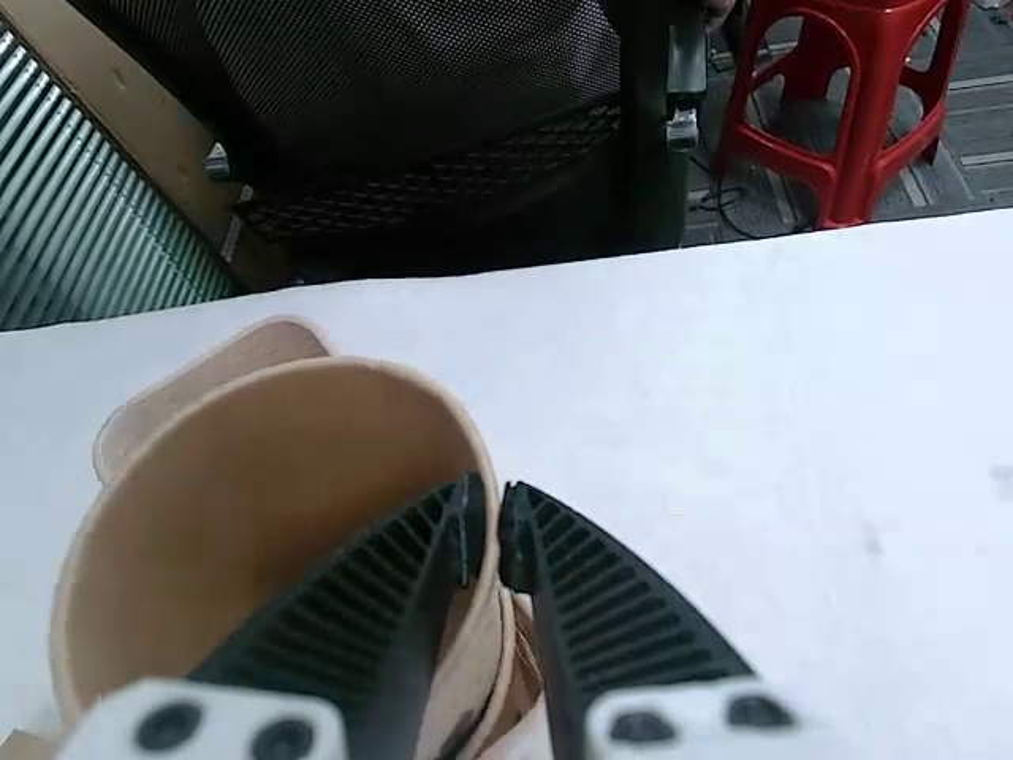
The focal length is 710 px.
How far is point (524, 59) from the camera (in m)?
0.581
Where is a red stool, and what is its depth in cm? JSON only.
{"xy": [855, 94], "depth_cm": 111.5}
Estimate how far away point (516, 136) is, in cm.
64.9
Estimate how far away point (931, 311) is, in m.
0.372
